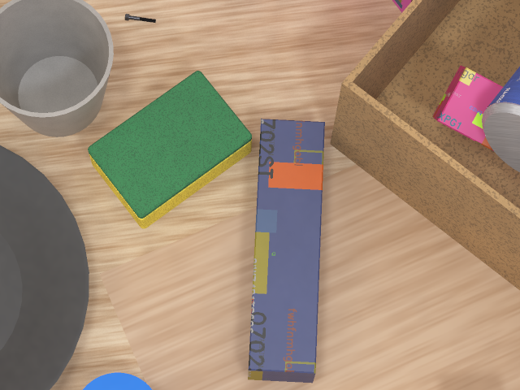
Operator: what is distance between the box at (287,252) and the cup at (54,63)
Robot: ~8.8 inches
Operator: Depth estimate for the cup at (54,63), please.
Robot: ~41.8 inches
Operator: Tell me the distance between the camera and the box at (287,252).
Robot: ~38.9 inches
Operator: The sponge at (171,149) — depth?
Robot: ~39.9 inches
